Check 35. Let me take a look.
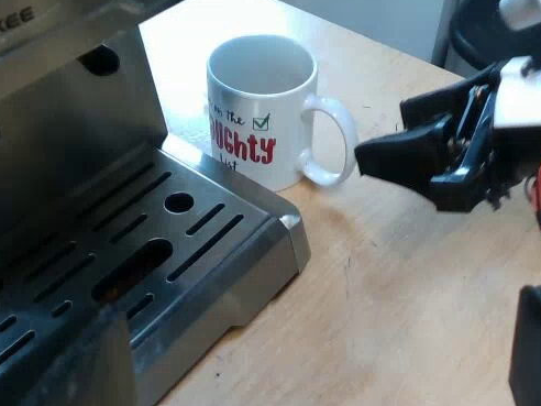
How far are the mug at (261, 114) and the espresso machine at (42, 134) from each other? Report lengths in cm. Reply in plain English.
I'd say 14.5 cm.
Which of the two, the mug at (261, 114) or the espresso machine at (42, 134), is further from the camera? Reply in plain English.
It would be the mug.
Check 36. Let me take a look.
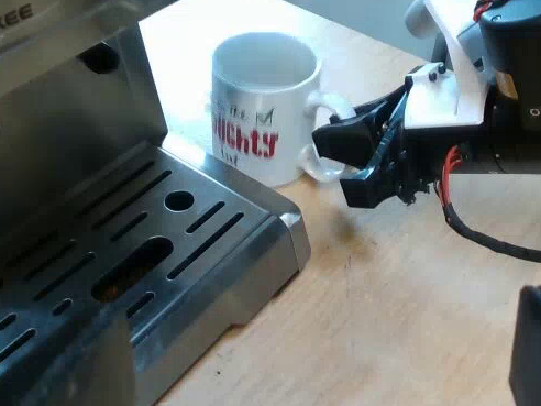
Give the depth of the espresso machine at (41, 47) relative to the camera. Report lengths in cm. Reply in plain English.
About 23.3 cm from the camera.
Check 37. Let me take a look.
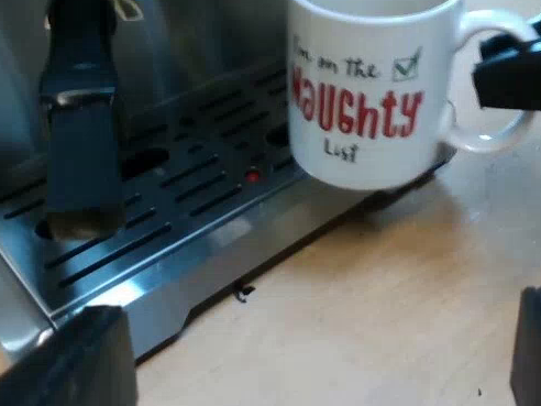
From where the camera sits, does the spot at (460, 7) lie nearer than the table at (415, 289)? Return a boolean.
true
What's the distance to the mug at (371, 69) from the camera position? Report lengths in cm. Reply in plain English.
Roughly 28.6 cm from the viewpoint.
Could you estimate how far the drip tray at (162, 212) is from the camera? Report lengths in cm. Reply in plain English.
Its depth is about 37.5 cm.
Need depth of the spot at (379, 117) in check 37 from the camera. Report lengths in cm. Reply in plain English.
The depth is 30.5 cm.
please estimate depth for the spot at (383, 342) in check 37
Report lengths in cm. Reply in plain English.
37.9 cm, roughly.
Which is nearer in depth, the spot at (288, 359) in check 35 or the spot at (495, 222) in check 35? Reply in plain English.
It looks like the spot at (288, 359) in check 35 is nearer.
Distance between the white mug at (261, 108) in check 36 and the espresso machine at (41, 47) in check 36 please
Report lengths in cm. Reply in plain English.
It comes to 23.7 cm.
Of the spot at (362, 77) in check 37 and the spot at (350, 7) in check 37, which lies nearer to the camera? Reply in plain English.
The nearer one is the spot at (362, 77) in check 37.
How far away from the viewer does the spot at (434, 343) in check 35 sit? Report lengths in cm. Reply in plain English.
Maybe 42.5 cm.
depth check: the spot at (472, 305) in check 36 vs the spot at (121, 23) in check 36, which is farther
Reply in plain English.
Looks like the spot at (472, 305) in check 36.
